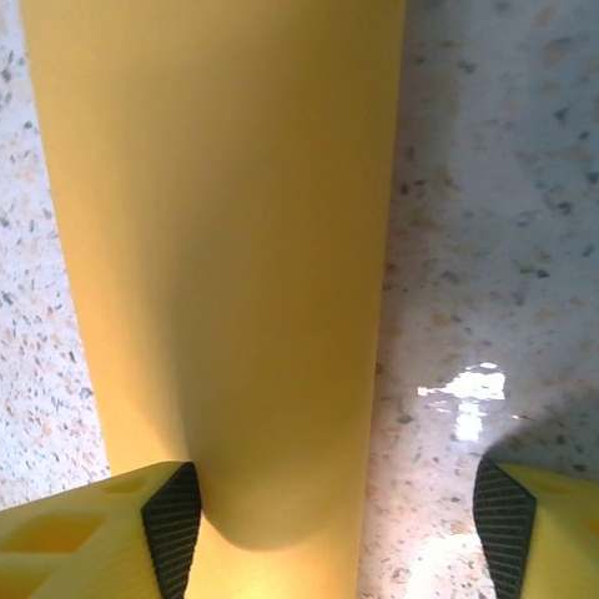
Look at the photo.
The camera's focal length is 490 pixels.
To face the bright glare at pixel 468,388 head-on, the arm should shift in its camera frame up.
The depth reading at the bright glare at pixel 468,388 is 8.7cm.
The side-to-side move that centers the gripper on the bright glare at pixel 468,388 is 2.3cm to the right.
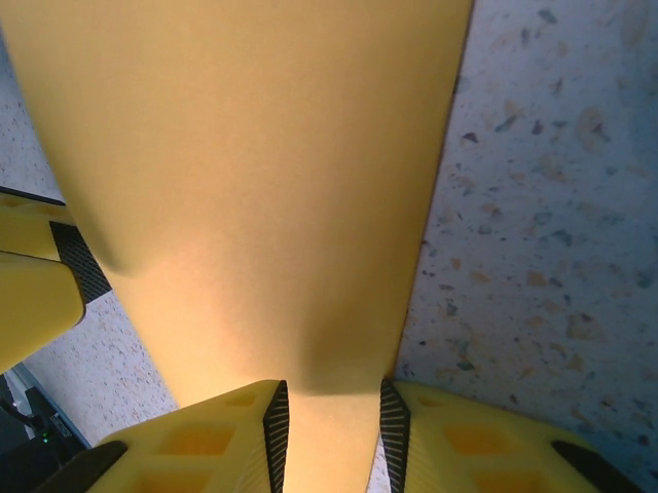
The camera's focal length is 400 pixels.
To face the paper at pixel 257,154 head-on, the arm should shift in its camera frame up.
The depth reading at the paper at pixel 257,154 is 8.8cm.
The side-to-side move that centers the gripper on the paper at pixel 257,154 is 1.8cm to the left.
